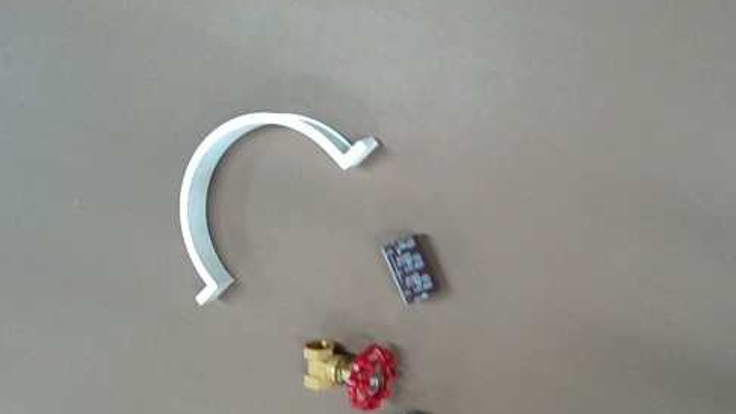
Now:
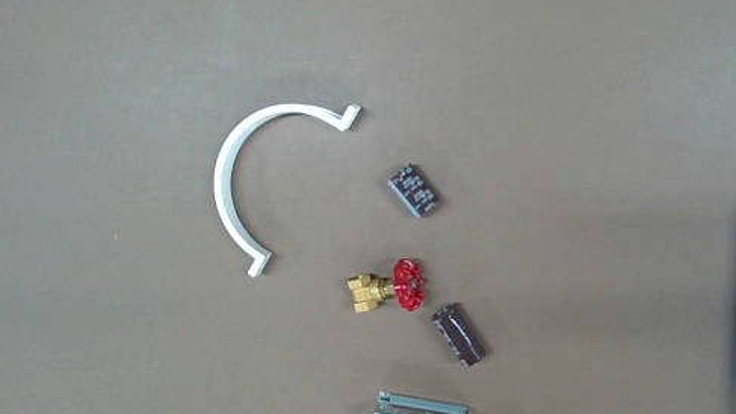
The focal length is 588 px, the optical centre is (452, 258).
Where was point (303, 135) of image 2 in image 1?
[303, 155]
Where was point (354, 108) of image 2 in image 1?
[368, 143]
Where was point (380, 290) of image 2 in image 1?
[336, 372]
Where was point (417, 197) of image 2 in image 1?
[410, 282]
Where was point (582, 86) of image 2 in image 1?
[674, 205]
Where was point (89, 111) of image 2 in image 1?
[77, 52]
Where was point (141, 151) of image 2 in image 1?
[121, 116]
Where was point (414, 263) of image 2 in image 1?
[390, 353]
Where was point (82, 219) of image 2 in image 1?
[45, 172]
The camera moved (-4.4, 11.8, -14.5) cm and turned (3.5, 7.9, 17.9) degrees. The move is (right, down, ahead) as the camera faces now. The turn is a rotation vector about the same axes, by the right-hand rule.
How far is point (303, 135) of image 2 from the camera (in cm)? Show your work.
Same point in image 1: (303, 155)
Lens distortion: small
Without the rotation = (303, 155) rotated by (-3.5, -7.9, -17.9) degrees = (195, 253)
Parallax in y = 253 − 135 = 118 px
Pixels from centre = 253 − 258 = -5 px
Depth = (focal length × move down − pixels from centre × move ahead) ÷ parallax = (588 × 11.8 − (-5) × (-14.5)) ÷ 118 = (6938.4 − 72.5) ÷ 118 = 6865.9 ÷ 118 = 58.2 cm
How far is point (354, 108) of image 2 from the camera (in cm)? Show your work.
Same point in image 1: (368, 143)
Lens distortion: small
Without the rotation = (368, 143) rotated by (-3.5, -7.9, -17.9) degrees = (259, 221)
Parallax in y = 221 − 108 = 113 px
Pixels from centre = 221 − 258 = -37 px
Depth = (focal length × move down − pixels from centre × move ahead) ÷ parallax = (588 × 11.8 − (-37) × (-14.5)) ÷ 113 = (6938.4 − 536.5) ÷ 113 = 6401.9 ÷ 113 = 56.7 cm
